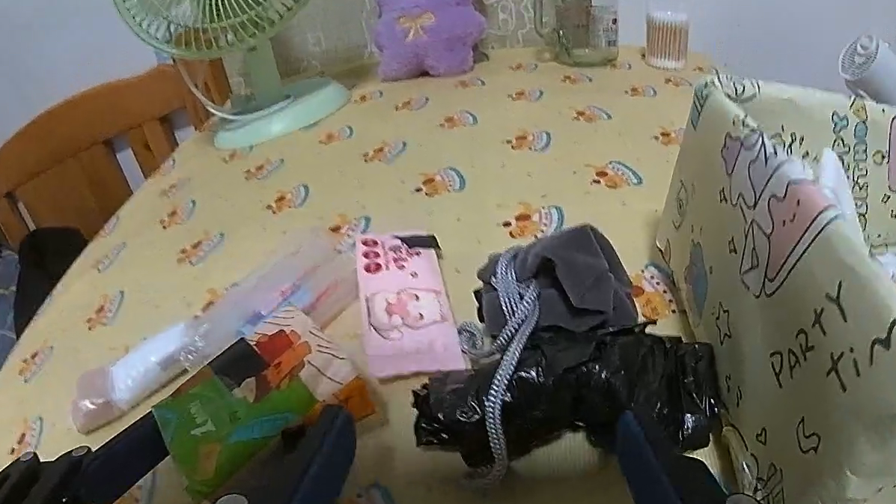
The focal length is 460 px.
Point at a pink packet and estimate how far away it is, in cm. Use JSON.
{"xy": [411, 334], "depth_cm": 18.8}
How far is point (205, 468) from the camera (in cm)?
11.6
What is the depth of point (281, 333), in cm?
15.6
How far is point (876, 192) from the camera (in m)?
0.167
